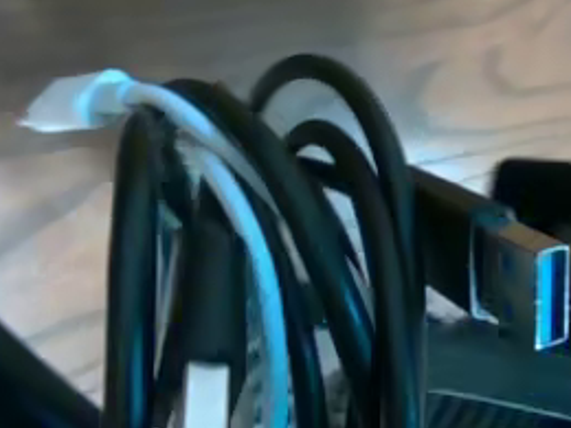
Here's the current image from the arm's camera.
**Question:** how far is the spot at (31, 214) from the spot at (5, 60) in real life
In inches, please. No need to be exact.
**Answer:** Looks like 2in.

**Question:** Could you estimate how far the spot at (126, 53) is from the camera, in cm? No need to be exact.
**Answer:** It's roughly 23cm from the lens.

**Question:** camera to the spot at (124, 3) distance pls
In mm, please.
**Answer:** About 221mm.

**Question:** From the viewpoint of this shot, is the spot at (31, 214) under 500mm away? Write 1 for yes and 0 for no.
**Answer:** 1

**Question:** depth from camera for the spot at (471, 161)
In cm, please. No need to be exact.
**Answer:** The camera is 42cm from the spot at (471, 161).

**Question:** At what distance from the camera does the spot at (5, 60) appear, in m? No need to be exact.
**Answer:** 0.20m or so.

